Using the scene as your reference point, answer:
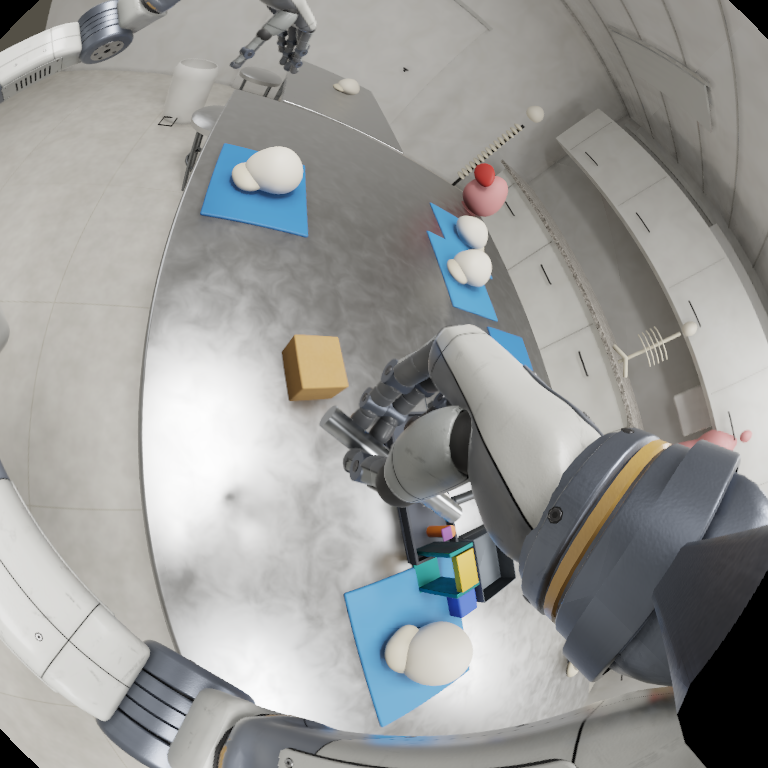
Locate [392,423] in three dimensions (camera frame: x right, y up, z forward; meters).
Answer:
(0.005, -0.025, 0.198)

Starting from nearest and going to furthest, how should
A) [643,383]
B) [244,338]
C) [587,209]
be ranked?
1. [244,338]
2. [643,383]
3. [587,209]

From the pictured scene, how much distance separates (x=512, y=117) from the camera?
2.975 meters

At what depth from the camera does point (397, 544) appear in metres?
0.567

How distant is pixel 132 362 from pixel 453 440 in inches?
57.23

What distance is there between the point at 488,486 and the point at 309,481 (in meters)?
0.485

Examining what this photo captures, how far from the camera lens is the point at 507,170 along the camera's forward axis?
10.643ft

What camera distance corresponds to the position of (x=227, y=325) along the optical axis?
517 mm

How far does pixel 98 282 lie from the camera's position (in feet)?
3.244

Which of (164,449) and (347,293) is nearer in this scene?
(164,449)

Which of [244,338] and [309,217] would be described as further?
[309,217]

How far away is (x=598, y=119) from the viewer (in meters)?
2.247

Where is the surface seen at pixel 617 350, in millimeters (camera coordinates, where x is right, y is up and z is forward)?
(2360, 339, 2516)

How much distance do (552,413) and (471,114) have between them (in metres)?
4.790

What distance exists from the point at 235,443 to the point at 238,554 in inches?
7.08

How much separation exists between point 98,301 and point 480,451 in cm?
167.1

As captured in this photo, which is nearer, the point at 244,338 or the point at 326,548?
the point at 326,548

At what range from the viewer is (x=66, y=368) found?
2.687 ft

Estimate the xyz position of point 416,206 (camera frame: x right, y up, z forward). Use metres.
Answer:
(0.135, 0.739, 1.147)

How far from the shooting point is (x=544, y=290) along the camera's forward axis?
310.4 centimetres

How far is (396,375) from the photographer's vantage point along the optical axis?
16.9 centimetres

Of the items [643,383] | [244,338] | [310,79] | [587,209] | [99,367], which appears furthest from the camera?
[587,209]

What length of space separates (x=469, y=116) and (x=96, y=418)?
490.6 cm
